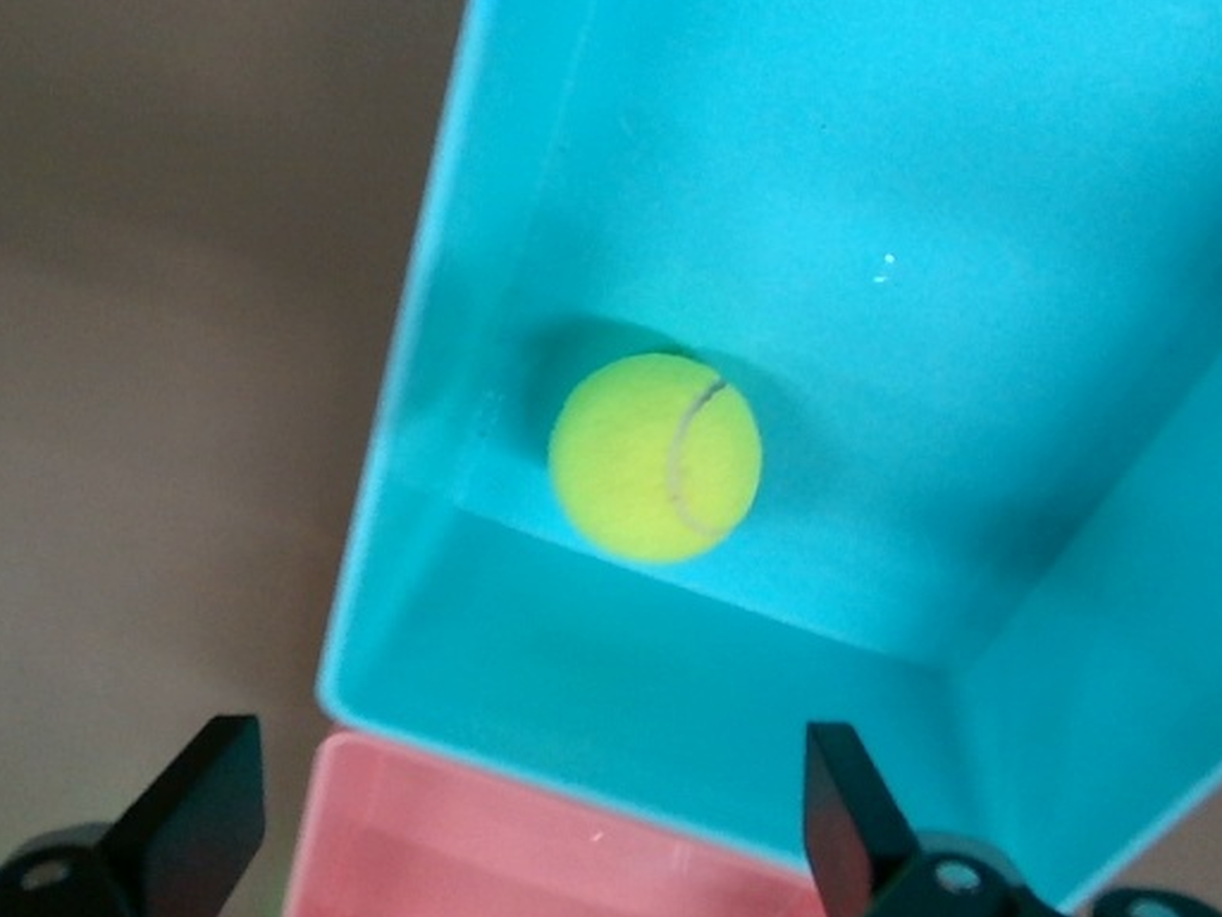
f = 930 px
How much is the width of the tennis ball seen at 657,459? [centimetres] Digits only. 6.4
